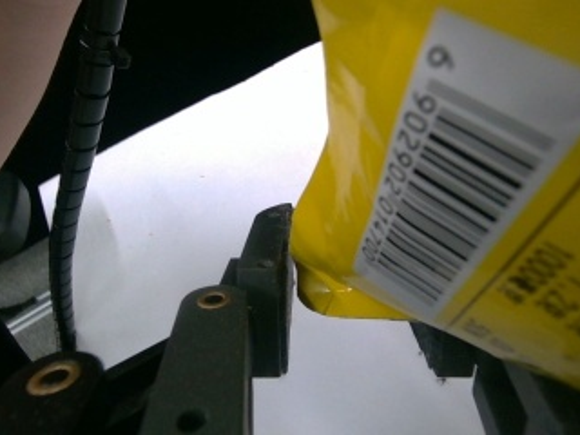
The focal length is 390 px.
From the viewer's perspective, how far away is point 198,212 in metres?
0.296

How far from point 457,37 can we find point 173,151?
1.116ft

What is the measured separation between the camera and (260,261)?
0.087 m

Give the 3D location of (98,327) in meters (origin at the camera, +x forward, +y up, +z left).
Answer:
(0.253, -0.069, 0.119)

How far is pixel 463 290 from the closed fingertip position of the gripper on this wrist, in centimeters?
5.6

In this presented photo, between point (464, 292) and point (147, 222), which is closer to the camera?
point (464, 292)

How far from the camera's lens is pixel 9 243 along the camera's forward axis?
0.237 meters

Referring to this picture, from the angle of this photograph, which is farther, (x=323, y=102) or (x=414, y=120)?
(x=323, y=102)

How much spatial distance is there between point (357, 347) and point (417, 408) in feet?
0.131

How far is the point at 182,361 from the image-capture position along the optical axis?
0.203 ft

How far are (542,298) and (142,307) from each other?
9.68 inches

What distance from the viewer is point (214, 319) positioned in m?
0.070

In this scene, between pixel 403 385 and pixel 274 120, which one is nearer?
pixel 403 385

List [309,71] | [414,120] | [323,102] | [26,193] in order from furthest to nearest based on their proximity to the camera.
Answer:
[309,71]
[323,102]
[26,193]
[414,120]

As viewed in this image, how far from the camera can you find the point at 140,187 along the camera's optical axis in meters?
0.334

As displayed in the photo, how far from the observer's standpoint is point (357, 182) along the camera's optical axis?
60 millimetres

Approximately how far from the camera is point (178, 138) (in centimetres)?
36.5

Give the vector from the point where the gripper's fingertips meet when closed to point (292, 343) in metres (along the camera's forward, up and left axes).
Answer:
(0.100, -0.059, 0.014)

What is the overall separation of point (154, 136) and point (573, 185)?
381 mm

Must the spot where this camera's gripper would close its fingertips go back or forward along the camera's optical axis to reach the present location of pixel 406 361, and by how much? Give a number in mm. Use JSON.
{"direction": "forward", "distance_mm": 77}

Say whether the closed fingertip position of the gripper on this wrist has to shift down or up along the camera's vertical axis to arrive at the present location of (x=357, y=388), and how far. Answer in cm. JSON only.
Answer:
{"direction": "down", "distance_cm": 7.4}

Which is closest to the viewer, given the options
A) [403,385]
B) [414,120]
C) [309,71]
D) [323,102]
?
[414,120]

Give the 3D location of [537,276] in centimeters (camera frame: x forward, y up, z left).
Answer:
(4.7, -0.7, -3.1)

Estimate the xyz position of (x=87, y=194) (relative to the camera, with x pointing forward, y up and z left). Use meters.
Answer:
(0.346, 0.019, 0.172)

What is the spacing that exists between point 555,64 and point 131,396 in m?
0.076

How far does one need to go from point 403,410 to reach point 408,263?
0.144 m

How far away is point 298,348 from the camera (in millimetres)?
209
